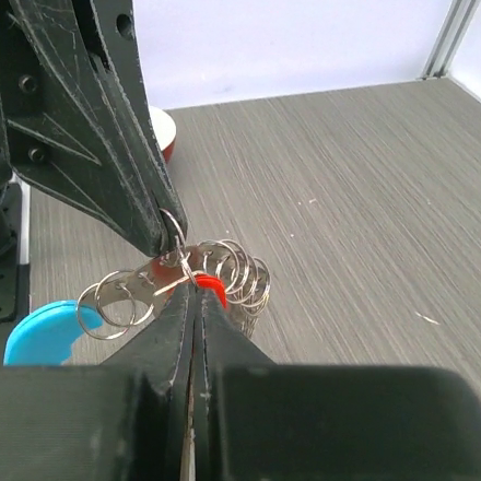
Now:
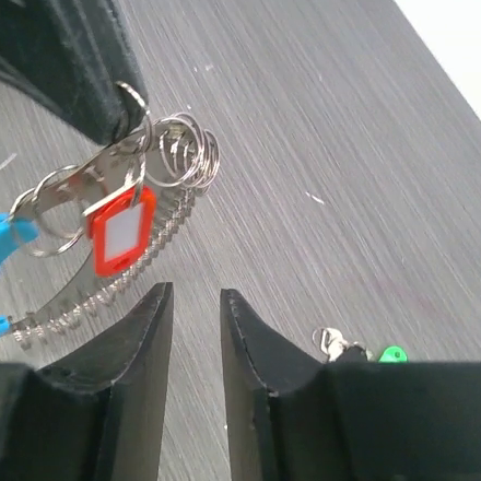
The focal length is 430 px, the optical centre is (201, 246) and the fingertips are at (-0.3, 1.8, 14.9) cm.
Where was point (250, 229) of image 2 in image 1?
[352, 347]
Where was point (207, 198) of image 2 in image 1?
[307, 318]
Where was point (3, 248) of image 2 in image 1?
[73, 329]
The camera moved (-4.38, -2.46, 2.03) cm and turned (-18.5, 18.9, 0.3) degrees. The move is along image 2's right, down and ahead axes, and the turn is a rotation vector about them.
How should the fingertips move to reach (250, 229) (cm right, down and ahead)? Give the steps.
Same point in image 1: (352, 347)
Lens distortion: small
Without the rotation = (352, 347) rotated by (18.5, -18.9, -0.3) degrees = (202, 203)
Shift in x = 202 - 250 = -48 px
Pixels from centre = 202 - 201 = 1 px
Depth = (focal length * move right - pixels from centre * move ahead) / shift = (430 * (-4.38) - 1 * 2.03) / (-48) = (-1883.4 - 2.03) / (-48) = -1885.43 / (-48) = 39.3 cm
Right of the camera = (x - centre x) * depth / focal length = (250 - 201) * 39.3 / 430 = 4.5 cm
Down from the camera = (y - centre y) * depth / focal length = (229 - 246) * 39.3 / 430 = -1.6 cm
Offset = (right, down, depth) - fingertips = (4.5, -1.6, 39.3) - (-0.3, 1.8, 14.9) = (4.8, -3.4, 24.4) cm
Would the fingertips close on that exact spot? no
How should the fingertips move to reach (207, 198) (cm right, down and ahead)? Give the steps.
Same point in image 1: (307, 318)
Lens distortion: small
Without the rotation = (307, 318) rotated by (18.5, -18.9, -0.3) degrees = (162, 176)
Shift in x = 162 - 207 = -45 px
Pixels from centre = 162 - 201 = -39 px
Depth = (focal length * move right - pixels from centre * move ahead) / shift = (430 * (-4.38) - (-39) * 2.03) / (-45) = (-1883.4 - (-79.17)) / (-45) = -1804.23 / (-45) = 40.1 cm
Right of the camera = (x - centre x) * depth / focal length = (207 - 201) * 40.1 / 430 = 0.6 cm
Down from the camera = (y - centre y) * depth / focal length = (198 - 246) * 40.1 / 430 = -4.5 cm
Offset = (right, down, depth) - fingertips = (0.6, -4.5, 40.1) - (-0.3, 1.8, 14.9) = (0.9, -6.3, 25.2) cm
Would the fingertips close on that exact spot? no
